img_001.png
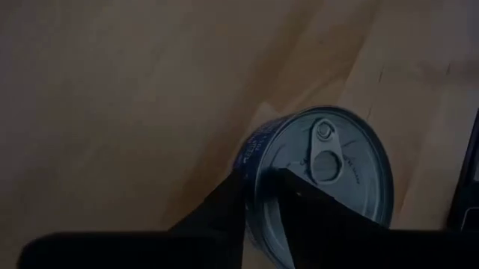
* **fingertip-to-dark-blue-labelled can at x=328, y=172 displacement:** Right by 31 mm; up by 2 mm; forward by 3 mm.
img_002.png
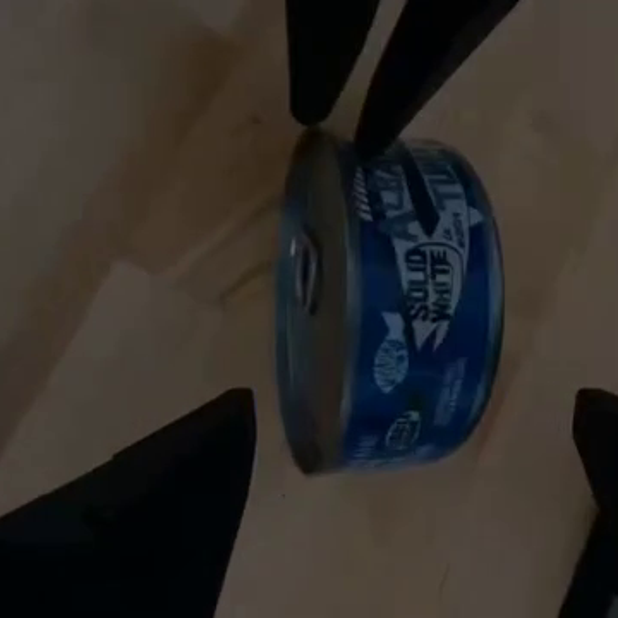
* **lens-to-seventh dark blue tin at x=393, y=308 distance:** 100 mm.
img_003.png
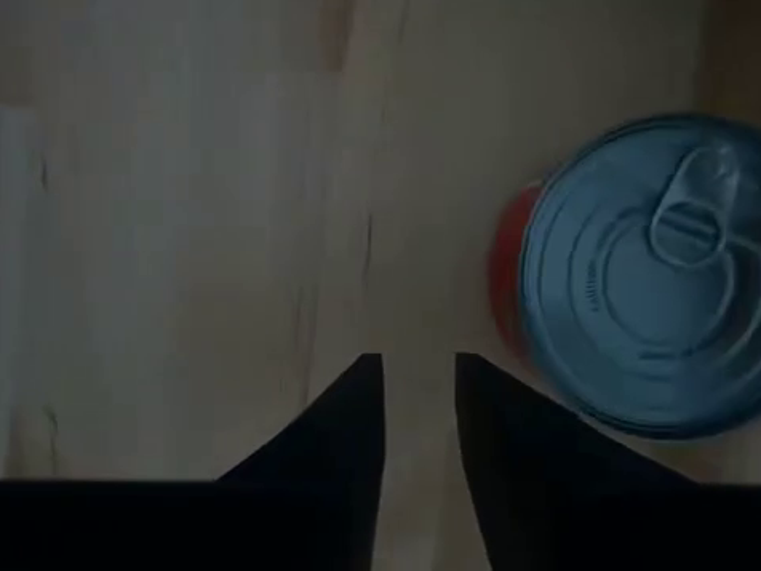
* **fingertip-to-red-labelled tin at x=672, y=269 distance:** 79 mm.
